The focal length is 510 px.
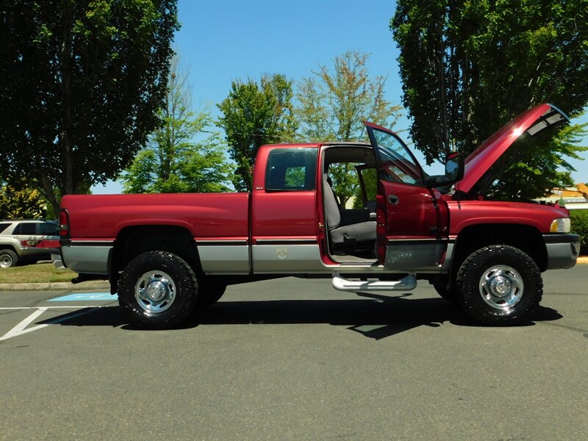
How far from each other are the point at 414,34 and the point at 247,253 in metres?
15.9

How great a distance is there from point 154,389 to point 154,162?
81.9ft

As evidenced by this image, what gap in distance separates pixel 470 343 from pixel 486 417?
1.90 meters

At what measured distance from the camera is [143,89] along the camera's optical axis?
17625 mm

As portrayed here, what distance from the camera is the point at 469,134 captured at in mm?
19016

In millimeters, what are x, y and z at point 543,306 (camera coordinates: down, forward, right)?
(1170, 6914, 3410)

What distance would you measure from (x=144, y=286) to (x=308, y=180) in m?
2.28

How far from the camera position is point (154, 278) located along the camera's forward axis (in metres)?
5.92

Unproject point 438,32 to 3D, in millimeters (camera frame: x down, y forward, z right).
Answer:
(-6942, 18703, 5339)

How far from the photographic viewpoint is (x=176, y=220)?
5812 millimetres

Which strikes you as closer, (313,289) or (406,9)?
(313,289)

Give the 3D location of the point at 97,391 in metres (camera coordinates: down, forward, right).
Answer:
(1.27, 3.75, -1.46)

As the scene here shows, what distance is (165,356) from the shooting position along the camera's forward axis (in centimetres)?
470

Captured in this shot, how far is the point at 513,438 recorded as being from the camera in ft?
9.25

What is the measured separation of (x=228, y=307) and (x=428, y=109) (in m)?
15.1

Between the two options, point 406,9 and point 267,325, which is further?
point 406,9

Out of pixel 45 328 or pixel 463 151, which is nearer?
pixel 45 328

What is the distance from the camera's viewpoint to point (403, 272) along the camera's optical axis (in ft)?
18.7

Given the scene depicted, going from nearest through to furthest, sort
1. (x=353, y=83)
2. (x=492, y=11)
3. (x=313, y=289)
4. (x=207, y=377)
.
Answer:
1. (x=207, y=377)
2. (x=313, y=289)
3. (x=492, y=11)
4. (x=353, y=83)

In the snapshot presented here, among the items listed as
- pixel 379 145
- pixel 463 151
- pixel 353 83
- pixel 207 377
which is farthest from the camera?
pixel 353 83

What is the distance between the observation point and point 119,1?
1566 centimetres

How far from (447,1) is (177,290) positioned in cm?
1617

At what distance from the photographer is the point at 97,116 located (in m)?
16.8
